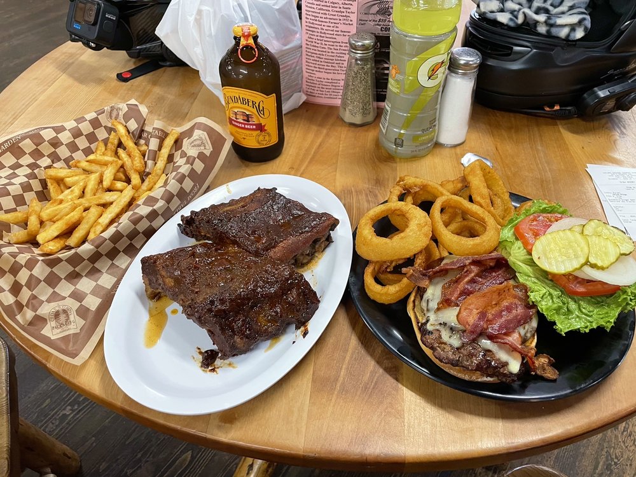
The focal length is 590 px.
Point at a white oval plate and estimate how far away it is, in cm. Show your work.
Pixel: (182, 337)
Edge pixels: (126, 392), (346, 211)
Size in pixels = √((346 - 126)² + (392 - 211)²) = 285 px
Actual size ≈ 27.0 cm
Depth = focal length · actual size / size in pixels = 590 · 27.0 / 285 = 55.9 cm
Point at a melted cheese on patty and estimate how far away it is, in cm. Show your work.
Pixel: (456, 329)
Edge pixels: (422, 298), (520, 355)
Size in pixels = √((520 - 422)² + (355 - 298)²) = 113 px
Actual size ≈ 10.2 cm
Depth = focal length · actual size / size in pixels = 590 · 10.2 / 113 = 53.3 cm
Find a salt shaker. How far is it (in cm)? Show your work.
Pixel: (458, 96)
Edge pixels: (448, 144), (467, 48)
Size in pixels = √((467 - 448)² + (144 - 48)²) = 98 px
Actual size ≈ 12.7 cm
Depth = focal length · actual size / size in pixels = 590 · 12.7 / 98 = 76.5 cm
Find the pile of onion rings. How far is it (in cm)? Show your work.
Pixel: (432, 231)
Edge pixels: (364, 270), (502, 184)
Size in pixels = √((502 - 364)² + (270 - 184)²) = 163 px
Actual size ≈ 16.9 cm
Depth = focal length · actual size / size in pixels = 590 · 16.9 / 163 = 61.2 cm
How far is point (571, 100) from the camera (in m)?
0.821
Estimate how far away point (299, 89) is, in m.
0.861
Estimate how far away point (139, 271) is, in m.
0.611
